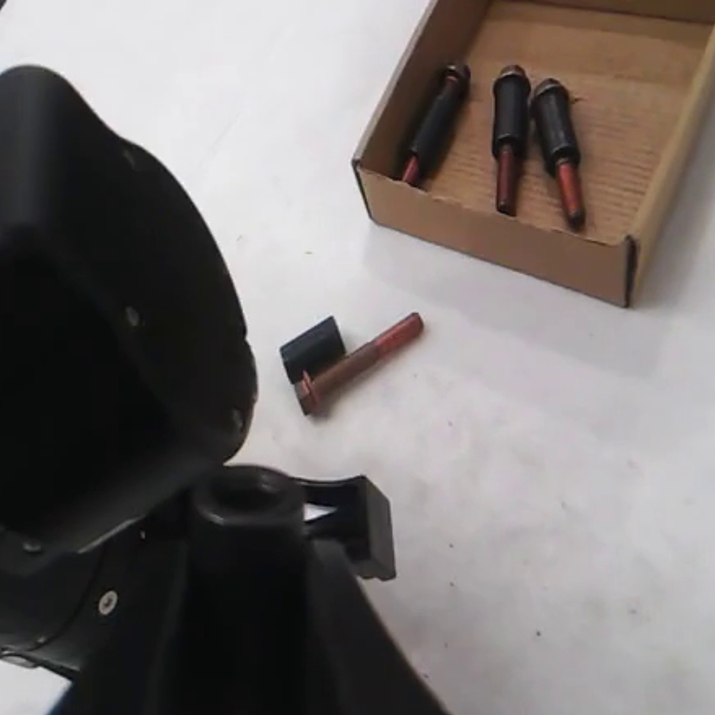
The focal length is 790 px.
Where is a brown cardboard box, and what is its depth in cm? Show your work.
Pixel: (494, 236)
Opposite edges: (400, 58), (687, 155)
Size in pixels = √((687 - 400)² + (155 - 58)²) = 303 px
Actual size ≈ 14.2 cm
Depth = focal length · actual size / size in pixels = 790 · 14.2 / 303 = 37.0 cm
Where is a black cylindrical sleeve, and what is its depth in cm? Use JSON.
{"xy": [245, 546], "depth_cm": 9.7}
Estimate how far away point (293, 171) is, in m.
0.45
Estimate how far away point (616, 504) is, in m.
0.30
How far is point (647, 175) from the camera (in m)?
0.36
